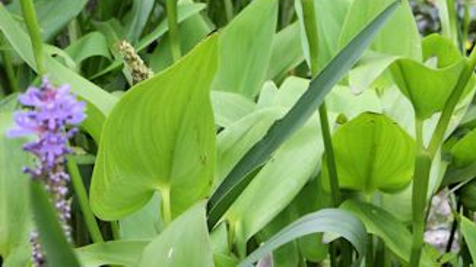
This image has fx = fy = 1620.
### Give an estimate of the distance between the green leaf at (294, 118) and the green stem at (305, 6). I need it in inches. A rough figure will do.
Approx. 6 inches

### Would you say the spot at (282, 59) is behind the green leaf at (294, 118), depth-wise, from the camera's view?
Yes

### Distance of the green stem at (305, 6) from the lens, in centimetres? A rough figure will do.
Approx. 118 centimetres

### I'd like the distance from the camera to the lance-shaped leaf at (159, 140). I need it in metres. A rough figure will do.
Approx. 1.08 metres

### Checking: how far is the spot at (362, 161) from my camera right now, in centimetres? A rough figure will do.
Approx. 121 centimetres

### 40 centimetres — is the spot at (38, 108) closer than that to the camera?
No

